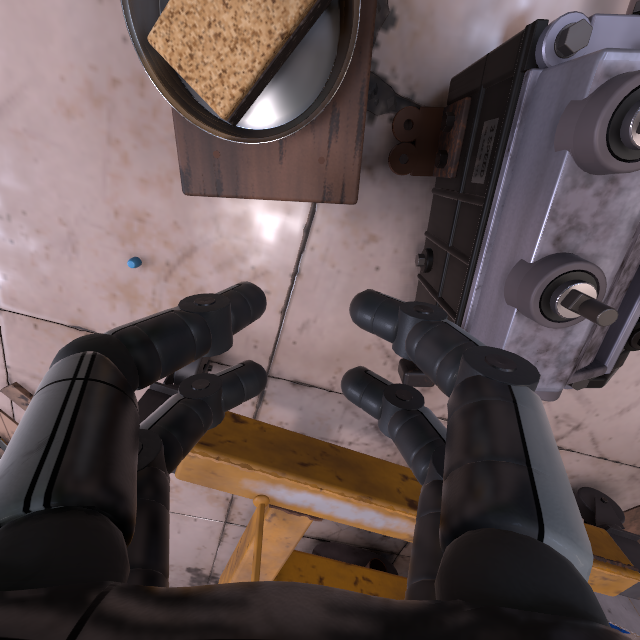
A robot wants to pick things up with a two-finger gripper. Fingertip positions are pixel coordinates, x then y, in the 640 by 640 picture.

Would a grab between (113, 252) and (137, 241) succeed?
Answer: No

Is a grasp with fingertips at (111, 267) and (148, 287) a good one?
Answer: No

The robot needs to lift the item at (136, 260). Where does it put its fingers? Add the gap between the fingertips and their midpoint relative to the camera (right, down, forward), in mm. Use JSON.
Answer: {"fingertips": [[127, 267], [145, 255]], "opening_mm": 33, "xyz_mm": [-246, -78, 424]}

